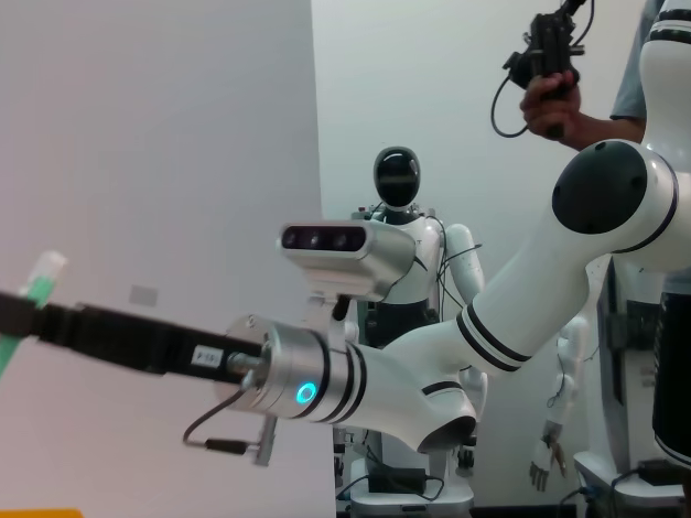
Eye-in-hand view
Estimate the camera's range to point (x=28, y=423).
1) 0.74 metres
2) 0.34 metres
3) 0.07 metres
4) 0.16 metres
1) 0.74 metres
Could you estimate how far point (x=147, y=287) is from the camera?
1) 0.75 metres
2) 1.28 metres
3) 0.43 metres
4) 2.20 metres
1) 0.75 metres
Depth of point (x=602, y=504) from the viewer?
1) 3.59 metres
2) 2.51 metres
2) 2.51 metres
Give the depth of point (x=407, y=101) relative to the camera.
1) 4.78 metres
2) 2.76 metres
2) 2.76 metres
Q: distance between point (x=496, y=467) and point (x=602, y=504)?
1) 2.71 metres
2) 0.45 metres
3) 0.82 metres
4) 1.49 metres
2) 0.45 metres
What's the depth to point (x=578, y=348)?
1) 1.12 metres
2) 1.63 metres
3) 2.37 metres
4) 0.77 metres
3) 2.37 metres
